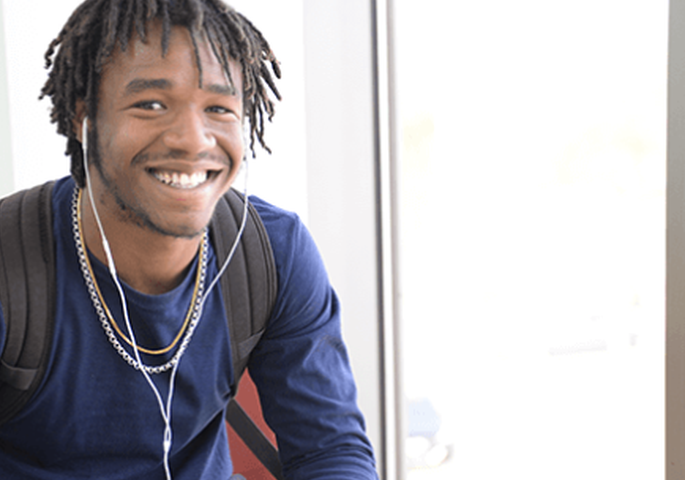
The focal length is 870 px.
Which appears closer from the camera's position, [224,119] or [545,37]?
[224,119]

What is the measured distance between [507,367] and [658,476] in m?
0.43

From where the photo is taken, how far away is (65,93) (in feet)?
3.59

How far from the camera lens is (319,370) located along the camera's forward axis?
1.18 m

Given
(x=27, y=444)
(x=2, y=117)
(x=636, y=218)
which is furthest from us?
(x=2, y=117)

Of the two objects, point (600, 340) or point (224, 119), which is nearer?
point (224, 119)

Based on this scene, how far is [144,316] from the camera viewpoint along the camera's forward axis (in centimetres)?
109

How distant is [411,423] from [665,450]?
784 millimetres

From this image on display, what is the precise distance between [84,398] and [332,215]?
979 mm

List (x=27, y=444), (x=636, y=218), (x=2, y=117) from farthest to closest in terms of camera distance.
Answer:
1. (x=2, y=117)
2. (x=636, y=218)
3. (x=27, y=444)

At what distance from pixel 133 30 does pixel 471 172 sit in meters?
0.97

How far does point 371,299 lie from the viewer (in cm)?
196

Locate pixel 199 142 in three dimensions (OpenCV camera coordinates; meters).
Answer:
(-0.17, -0.12, 1.04)

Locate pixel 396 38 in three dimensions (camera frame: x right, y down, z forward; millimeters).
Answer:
(121, -447, 1951)

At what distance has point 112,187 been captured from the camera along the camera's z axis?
3.51 ft

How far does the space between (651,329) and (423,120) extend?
27.7 inches

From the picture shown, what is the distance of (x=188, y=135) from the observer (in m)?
1.04

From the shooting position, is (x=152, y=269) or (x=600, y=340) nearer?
(x=152, y=269)

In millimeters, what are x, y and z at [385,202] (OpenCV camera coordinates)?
(98, -83, 1966)

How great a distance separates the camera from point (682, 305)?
4.18 feet

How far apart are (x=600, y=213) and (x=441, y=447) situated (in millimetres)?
736

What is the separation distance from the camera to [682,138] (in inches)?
49.4

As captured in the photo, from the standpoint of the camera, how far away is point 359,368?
6.37 feet
